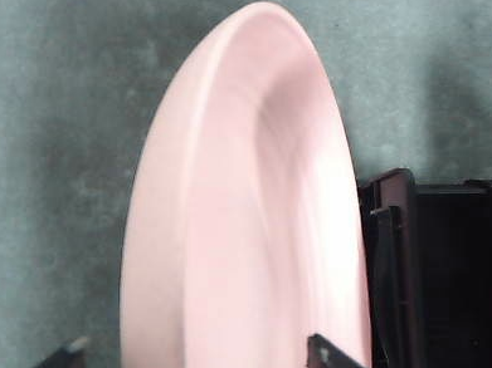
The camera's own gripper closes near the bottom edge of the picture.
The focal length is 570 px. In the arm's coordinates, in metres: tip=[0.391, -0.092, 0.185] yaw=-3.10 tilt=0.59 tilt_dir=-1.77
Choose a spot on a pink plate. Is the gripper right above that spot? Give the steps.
Pink plate: at (244, 245)
Spot straight below the gripper: (201, 354)
Offset right in the image ≈ 0.032 m
Offset up in the image ≈ 0.040 m
Image right, in the arm's axes = (cos(yaw), sin(yaw)) = (cos(-3.10), sin(-3.10)) = (-0.999, -0.042)
Image up, in the arm's axes = (-sin(yaw), cos(yaw)) = (0.042, -0.999)
Move = offset right × image right + offset up × image up = 0.032 × (-0.999, -0.042) + 0.040 × (0.042, -0.999) = (-0.030, -0.041) m
Goal = tip + move = (0.391, -0.092) + (-0.030, -0.041) = (0.361, -0.133) m
Length of the move = √((-0.030)² + (-0.041)²) = 0.051 m
Lined up (within 0.02 m)? 0.051 ≥ 0.02, so no
